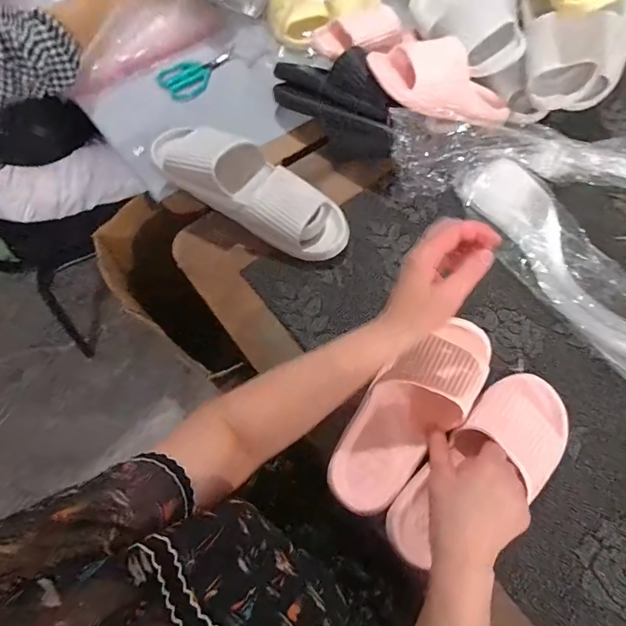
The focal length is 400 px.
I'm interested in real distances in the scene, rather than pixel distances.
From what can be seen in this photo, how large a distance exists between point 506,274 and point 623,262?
0.182m

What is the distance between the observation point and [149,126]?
27.36 inches

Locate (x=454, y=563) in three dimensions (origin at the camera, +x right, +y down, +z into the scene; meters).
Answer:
(0.128, 0.227, 0.363)

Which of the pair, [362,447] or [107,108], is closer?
[362,447]

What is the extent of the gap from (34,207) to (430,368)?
2.830 ft

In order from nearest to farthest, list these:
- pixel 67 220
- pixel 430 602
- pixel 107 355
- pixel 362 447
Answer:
1. pixel 430 602
2. pixel 362 447
3. pixel 67 220
4. pixel 107 355

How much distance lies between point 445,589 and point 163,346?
1097mm

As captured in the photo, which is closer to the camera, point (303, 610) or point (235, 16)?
point (303, 610)

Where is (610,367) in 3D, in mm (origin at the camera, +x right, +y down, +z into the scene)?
(379, 69, 512)

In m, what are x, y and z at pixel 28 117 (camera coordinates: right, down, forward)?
(-0.466, -0.319, 0.658)

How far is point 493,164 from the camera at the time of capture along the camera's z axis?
59.7 centimetres

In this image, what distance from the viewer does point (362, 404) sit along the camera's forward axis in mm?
466

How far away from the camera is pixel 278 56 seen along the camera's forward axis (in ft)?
2.520

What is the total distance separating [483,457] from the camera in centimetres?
40.0

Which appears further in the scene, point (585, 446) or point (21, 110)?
point (21, 110)

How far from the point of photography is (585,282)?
0.550 m

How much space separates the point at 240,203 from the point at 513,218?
392 mm

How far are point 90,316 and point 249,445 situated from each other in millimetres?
1014

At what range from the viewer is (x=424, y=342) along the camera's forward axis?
47.8cm

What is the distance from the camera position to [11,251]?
90.7 centimetres

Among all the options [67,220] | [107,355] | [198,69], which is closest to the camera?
[198,69]

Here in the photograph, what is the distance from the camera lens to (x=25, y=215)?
0.847m

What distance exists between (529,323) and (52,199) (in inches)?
36.26
